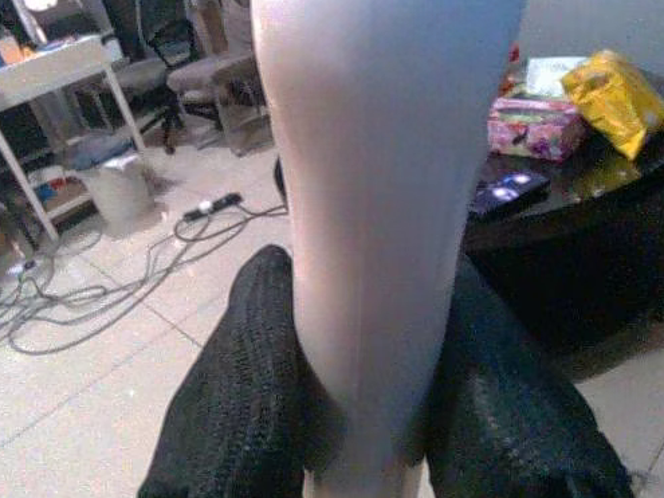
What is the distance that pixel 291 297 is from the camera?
0.072 meters

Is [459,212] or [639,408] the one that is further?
[639,408]

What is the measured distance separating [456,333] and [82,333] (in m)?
1.677

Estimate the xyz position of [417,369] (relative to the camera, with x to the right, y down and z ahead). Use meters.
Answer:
(0.010, 0.015, 0.068)

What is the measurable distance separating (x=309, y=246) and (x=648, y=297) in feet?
3.822

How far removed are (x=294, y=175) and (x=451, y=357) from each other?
0.105 ft

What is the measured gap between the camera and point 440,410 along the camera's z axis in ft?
0.243

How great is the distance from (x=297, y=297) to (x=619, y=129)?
3.198 ft

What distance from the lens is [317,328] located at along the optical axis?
6.6 centimetres

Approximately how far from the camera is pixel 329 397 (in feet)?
0.230

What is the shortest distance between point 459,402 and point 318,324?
0.021 metres

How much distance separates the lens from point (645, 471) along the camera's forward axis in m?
0.890

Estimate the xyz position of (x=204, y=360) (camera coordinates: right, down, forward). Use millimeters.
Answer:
(-19, 17, 83)

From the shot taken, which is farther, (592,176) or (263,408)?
(592,176)

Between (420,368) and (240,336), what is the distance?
0.93 inches

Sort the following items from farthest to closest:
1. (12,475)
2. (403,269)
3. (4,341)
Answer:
1. (4,341)
2. (12,475)
3. (403,269)

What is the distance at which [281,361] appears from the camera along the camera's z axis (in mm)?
65

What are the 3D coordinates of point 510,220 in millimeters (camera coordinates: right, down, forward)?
(264, -42, 828)

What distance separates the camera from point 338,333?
2.53 inches

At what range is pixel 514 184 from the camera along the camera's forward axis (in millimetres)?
879

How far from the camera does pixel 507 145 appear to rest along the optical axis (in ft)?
3.242

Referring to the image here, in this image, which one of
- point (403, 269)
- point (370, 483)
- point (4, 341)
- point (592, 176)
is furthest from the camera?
point (4, 341)

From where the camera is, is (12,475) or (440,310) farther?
(12,475)
